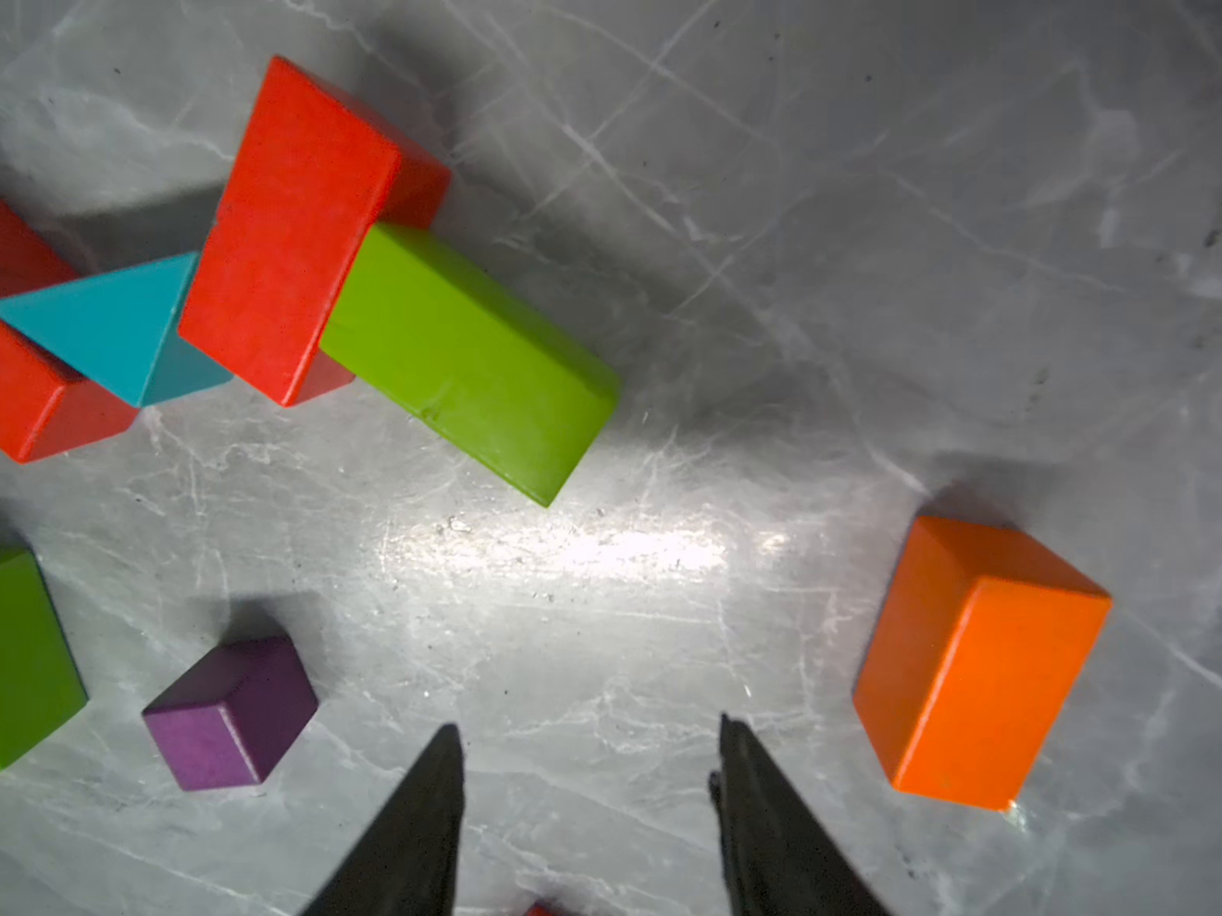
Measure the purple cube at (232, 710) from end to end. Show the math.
Actual size ≈ 4.2 cm
Edges: (204, 656), (266, 776)
Size in pixels = √((266 − 204)² + (776 − 656)²) = 135 px
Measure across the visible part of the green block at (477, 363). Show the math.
Actual size ≈ 6.1 cm
Edges: (349, 272), (590, 444)
Size in pixels = √((590 − 349)² + (444 − 272)²) = 296 px
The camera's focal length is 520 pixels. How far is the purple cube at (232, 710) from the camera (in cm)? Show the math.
Depth = focal length × actual size / size in pixels = 520 × 4.2 / 135 = 16.2 cm
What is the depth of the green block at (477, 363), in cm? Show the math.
Depth = focal length × actual size / size in pixels = 520 × 6.1 / 296 = 10.7 cm
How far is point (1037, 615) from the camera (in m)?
0.115
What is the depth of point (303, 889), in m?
0.216
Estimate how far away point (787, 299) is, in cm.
12.9
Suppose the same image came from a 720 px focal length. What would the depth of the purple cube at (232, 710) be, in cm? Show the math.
Depth = focal length × actual size / size in pixels = 720 × 4.2 / 135 = 22.4 cm
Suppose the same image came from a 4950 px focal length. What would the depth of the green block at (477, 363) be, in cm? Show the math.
Depth = focal length × actual size / size in pixels = 4950 × 6.1 / 296 = 102.0 cm
